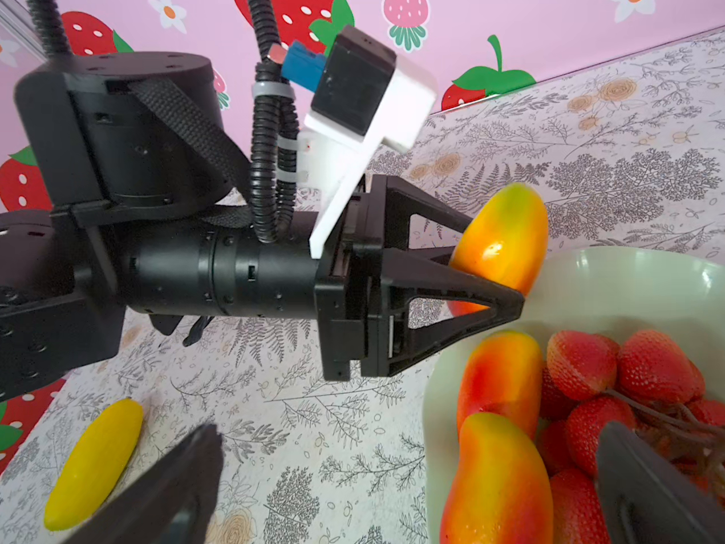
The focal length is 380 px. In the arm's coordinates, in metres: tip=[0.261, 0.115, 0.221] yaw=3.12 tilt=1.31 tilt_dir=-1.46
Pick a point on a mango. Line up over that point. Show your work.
Mango: at (497, 514)
Spot straight below the gripper: (522, 539)
Gap right in the picture ≈ -0.008 m
Gap up in the picture ≈ 0.008 m
Picture right, in the arm's axes = (cos(yaw), sin(yaw)) = (cos(3.12), sin(3.12)) = (-1.000, 0.022)
Picture up, in the arm's axes = (-sin(yaw), cos(yaw)) = (-0.022, -1.000)
Move = gap right × picture right + gap up × picture up = -0.008 × (-1.000, 0.022) + 0.008 × (-0.022, -1.000) = (0.008, -0.008) m
Target = tip + move = (0.261, 0.115) + (0.008, -0.008) = (0.269, 0.107) m
Length of the move = √(0.008² + (-0.008)²) = 0.011 m
Lined up before the move (within 0.02 m)? 0.011 < 0.02, so yes
